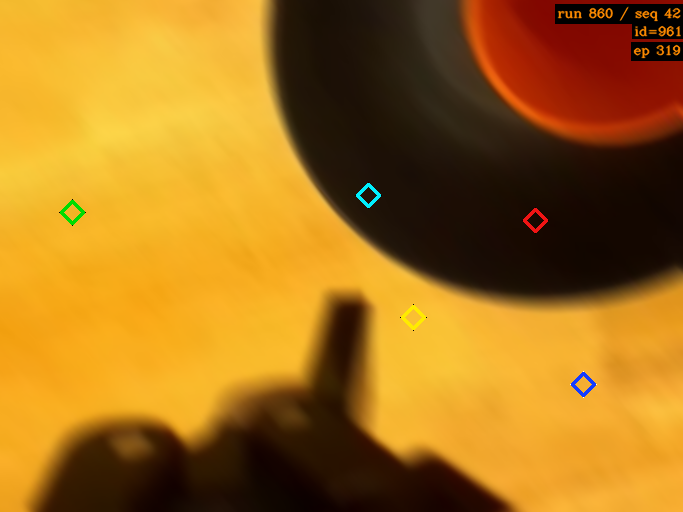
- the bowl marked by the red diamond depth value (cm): 32.2
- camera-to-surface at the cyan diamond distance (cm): 31.3
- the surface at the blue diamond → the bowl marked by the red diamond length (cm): 12.2
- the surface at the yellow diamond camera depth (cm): 39.7
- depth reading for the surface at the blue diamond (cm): 40.9
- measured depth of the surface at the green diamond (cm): 38.5
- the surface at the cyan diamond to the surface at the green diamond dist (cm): 14.0
